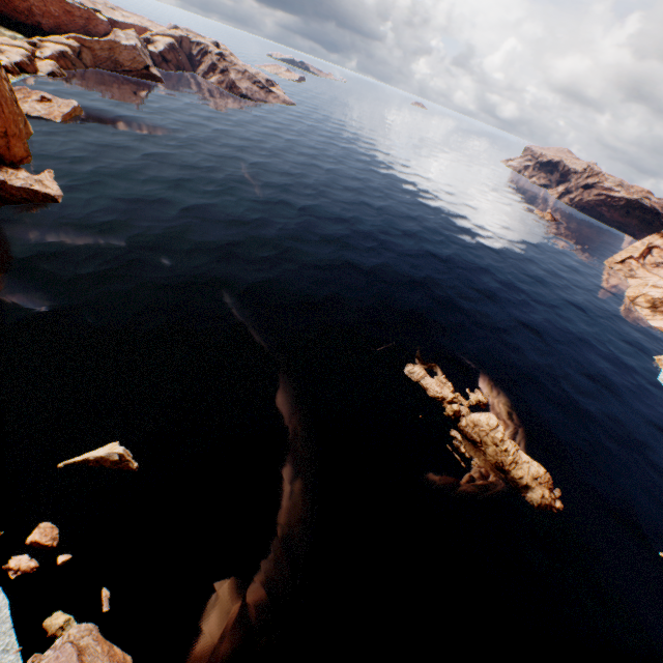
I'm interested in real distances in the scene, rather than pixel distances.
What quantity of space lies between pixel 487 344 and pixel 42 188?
59507mm

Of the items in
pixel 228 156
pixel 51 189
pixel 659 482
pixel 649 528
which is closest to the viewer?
pixel 649 528

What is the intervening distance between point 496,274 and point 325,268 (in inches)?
1436

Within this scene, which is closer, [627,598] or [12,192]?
[627,598]

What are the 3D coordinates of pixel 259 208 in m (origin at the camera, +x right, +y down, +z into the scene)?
(-11.97, -20.41, 55.12)

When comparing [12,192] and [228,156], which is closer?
[12,192]

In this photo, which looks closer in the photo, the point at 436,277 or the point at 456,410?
the point at 456,410

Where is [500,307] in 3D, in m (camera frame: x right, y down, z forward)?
(27.46, -3.95, 53.75)

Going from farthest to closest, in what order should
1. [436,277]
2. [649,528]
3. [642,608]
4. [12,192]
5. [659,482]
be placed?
1. [436,277]
2. [12,192]
3. [659,482]
4. [649,528]
5. [642,608]

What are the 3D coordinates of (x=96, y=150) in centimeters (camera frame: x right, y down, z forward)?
(-3811, -2936, 5384)

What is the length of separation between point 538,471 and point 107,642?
31785mm

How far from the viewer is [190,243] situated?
138 ft

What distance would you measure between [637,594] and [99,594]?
36.5 meters

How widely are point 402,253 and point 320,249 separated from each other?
52.4ft

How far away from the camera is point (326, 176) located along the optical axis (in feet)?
255

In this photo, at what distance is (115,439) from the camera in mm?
22625

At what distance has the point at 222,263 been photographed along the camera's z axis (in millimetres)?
40938

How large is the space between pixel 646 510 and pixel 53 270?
61178mm

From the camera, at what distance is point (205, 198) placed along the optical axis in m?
52.4

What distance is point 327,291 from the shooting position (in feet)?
141

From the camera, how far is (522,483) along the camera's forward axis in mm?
28438

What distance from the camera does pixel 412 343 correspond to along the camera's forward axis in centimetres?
4000

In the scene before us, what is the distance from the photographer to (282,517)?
867 inches
